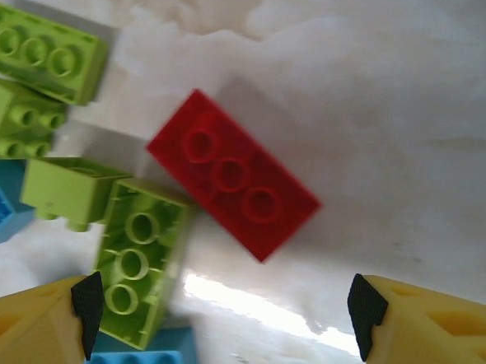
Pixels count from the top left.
Query: Calling sorted(objects, key=lambda o: o.y) on pixel coordinates with y pointing down, which is last, the overturned lime lego at (140, 257) or the red lego at (234, 174)?
Result: the overturned lime lego
Query: Taking x as the pixel column, increasing rightward, which object would argmax over x return: the overturned lime lego at (140, 257) or the red lego at (234, 174)?
Result: the red lego
Query: Is the list [the red lego at (234, 174), the overturned lime lego at (140, 257)] already sorted by image x from smallest to largest, with x growing rightward?
Result: no
Query: Compared with the red lego at (234, 174), does the overturned lime lego at (140, 257) have more room between it and the photo's top edge?
Result: yes
